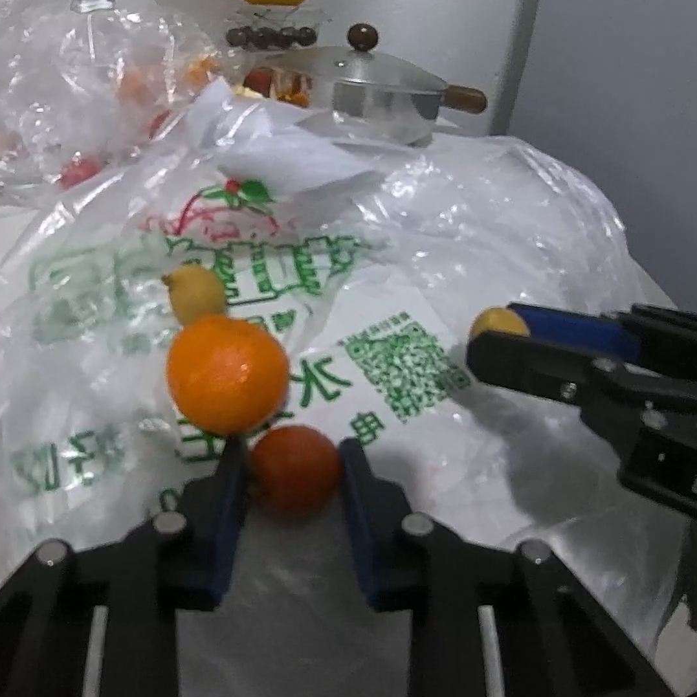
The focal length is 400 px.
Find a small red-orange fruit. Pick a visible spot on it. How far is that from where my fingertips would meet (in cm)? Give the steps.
Where the fingertips would meet: pixel (288, 453), depth ≈ 13.1 cm
Small red-orange fruit: pixel (294, 478), depth ≈ 10.2 cm
Forward = object depth − fingertip depth = 10.2 − 13.1 = -2.9 cm
Right of the fingertips ≈ 0.2 cm
Down from the fingertips ≈ -0.1 cm
Straight-line distance = √(forward² + right² + down²) = √((-2.9)² + 0.2² + (-0.1)²) = 2.9 cm
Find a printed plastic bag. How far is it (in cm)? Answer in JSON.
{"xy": [358, 380], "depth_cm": 15.4}
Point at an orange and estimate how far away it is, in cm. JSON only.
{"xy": [226, 373], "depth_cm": 11.2}
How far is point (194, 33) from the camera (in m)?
0.292
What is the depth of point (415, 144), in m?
0.311
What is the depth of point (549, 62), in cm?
34.2
